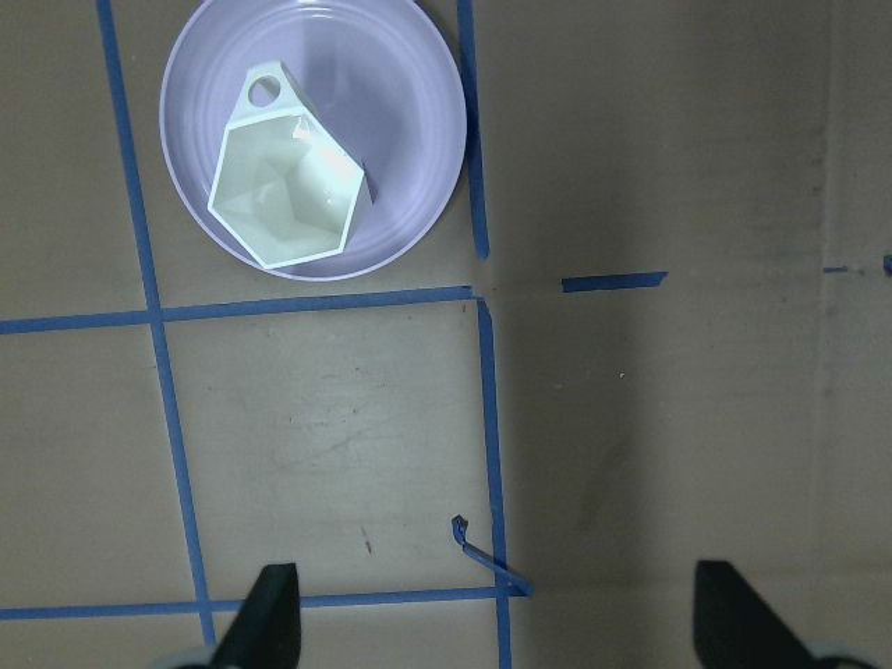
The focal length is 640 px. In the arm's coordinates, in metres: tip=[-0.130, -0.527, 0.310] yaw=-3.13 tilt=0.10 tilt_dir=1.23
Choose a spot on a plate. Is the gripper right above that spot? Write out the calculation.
Plate: pixel (406, 84)
Spot straight below the gripper: (481, 329)
Gap right in the picture ≈ -0.050 m
Gap up in the picture ≈ 0.169 m
Picture right, in the arm's axes = (cos(yaw), sin(yaw)) = (cos(-3.13), sin(-3.13)) = (-1.000, -0.012)
Picture up, in the arm's axes = (-sin(yaw), cos(yaw)) = (0.012, -1.000)
Move = gap right · picture right + gap up · picture up = -0.050 · (-1.000, -0.012) + 0.169 · (0.012, -1.000) = (0.052, -0.168) m
Goal = tip + move = (-0.130, -0.527) + (0.052, -0.168) = (-0.078, -0.695) m
Length of the move = √(0.052² + (-0.168)²) = 0.176 m
Lined up (within 0.02 m)? 0.176 ≥ 0.02, so no
